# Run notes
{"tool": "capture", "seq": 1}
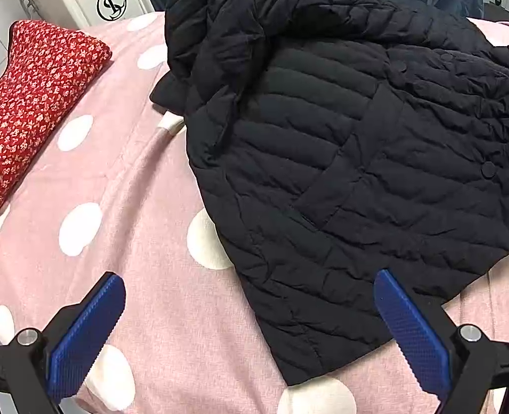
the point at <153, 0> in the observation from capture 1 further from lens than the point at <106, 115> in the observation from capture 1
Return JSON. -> {"result": true}
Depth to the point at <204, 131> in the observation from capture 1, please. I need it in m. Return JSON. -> {"result_m": 0.223}
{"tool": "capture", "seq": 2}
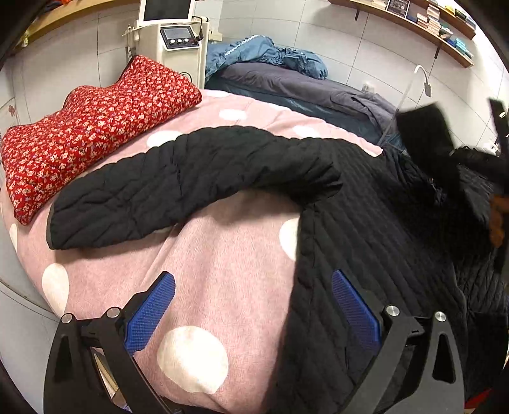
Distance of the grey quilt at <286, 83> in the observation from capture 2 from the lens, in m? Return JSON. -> {"result_m": 0.929}
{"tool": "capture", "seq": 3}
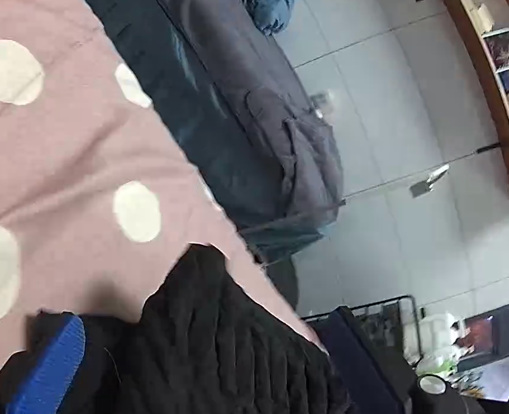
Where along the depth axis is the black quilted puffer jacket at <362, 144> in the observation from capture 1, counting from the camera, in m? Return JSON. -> {"result_m": 0.228}
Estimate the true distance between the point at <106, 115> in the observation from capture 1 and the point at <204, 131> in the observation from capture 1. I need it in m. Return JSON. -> {"result_m": 0.284}
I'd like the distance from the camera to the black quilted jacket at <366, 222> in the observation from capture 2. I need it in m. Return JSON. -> {"result_m": 0.242}
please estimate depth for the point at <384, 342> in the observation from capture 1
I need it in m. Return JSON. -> {"result_m": 0.203}
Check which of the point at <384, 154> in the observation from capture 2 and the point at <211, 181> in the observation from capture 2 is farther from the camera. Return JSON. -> {"result": "point at <384, 154> in the observation from capture 2"}
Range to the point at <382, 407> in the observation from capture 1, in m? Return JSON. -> {"result_m": 0.194}
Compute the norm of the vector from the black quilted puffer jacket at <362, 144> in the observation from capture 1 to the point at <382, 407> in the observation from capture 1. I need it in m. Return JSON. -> {"result_m": 0.216}
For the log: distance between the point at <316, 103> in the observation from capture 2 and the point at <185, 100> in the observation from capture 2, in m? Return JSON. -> {"result_m": 0.760}
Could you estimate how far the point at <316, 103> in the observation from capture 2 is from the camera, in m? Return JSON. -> {"result_m": 0.867}
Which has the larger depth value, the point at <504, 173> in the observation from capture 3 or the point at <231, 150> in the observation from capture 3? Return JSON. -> {"result": "point at <504, 173> in the observation from capture 3"}
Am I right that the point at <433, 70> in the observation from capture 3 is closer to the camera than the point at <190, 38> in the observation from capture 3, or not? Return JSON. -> {"result": false}
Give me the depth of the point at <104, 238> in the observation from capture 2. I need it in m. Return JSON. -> {"result_m": 0.163}
